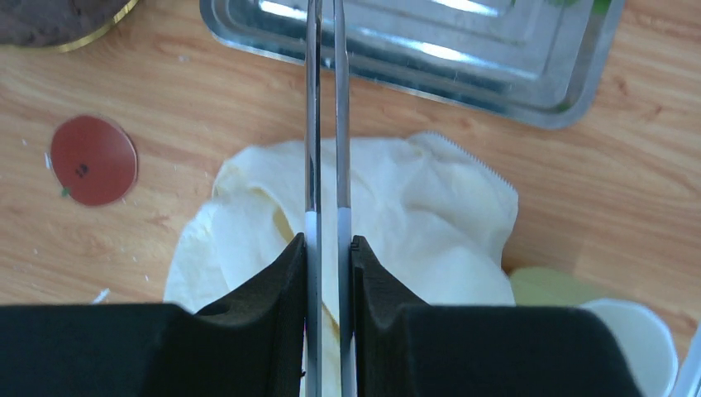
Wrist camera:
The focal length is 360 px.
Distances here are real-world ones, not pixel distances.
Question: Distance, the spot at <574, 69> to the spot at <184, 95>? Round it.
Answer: 14 in

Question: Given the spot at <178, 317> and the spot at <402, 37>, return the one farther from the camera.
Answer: the spot at <402, 37>

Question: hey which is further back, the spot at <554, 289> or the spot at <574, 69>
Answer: the spot at <574, 69>

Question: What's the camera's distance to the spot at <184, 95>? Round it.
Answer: 13 in

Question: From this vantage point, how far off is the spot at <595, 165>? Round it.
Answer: 13 in

